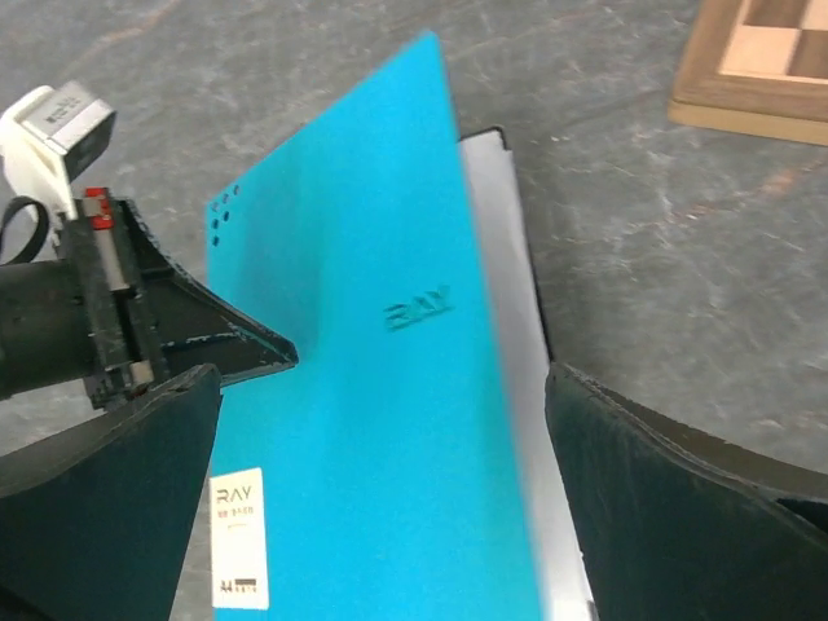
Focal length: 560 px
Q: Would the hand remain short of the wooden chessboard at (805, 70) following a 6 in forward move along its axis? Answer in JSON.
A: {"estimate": true}
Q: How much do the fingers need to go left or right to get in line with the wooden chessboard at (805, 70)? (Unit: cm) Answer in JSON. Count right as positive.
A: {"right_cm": 23.7}
